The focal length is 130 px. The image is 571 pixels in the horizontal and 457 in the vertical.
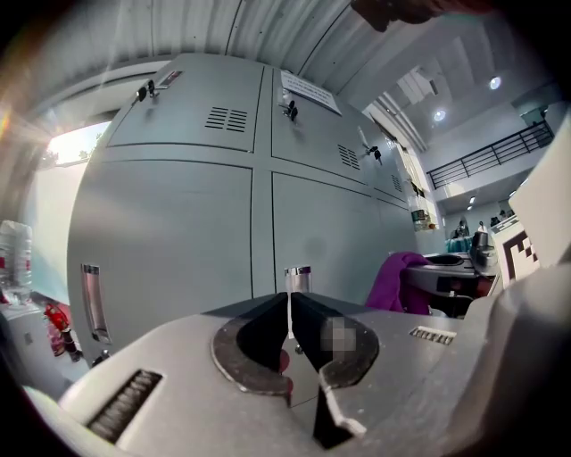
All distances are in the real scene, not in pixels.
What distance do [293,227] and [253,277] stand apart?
89 mm

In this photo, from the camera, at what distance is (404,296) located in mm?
127

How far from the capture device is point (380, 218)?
0.308 metres

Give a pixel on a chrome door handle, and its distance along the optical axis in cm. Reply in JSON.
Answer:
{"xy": [296, 278], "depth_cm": 18.3}

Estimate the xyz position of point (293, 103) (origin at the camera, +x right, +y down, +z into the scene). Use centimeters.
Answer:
(1.4, -25.8, 22.2)

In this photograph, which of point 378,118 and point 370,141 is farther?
point 378,118

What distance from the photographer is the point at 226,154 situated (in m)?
0.176

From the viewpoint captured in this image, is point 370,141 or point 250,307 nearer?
point 250,307

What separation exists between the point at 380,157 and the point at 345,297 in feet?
1.638

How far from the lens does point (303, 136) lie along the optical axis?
9.93 inches

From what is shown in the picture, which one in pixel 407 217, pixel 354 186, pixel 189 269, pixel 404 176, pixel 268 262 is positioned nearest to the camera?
pixel 189 269

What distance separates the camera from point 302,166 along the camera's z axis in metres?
0.230

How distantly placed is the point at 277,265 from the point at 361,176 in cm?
30.8

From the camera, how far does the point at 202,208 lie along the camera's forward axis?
15.1 cm

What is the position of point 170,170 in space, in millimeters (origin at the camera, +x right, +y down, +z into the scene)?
(-155, -78, 139)

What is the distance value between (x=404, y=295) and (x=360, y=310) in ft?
0.418

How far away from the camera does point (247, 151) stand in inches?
7.53

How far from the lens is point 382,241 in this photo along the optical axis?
0.292 meters
